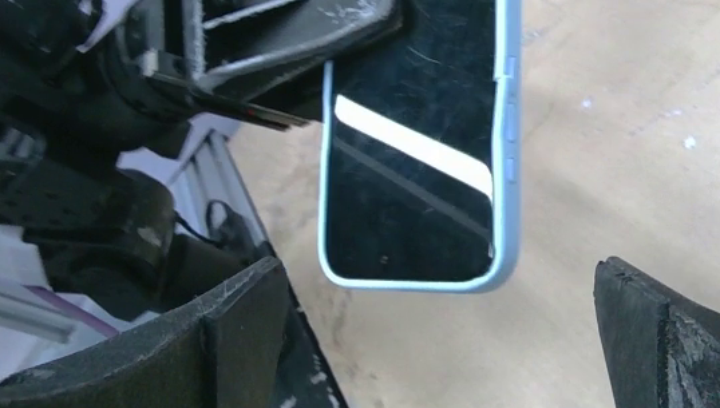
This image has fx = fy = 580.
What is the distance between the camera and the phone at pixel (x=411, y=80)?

roughly 18.7 centimeters

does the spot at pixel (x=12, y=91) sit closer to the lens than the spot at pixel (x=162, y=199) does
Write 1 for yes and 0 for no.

1

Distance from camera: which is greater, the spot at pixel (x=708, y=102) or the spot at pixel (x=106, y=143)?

the spot at pixel (x=106, y=143)

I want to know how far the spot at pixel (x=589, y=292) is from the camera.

roughly 26.1 centimeters

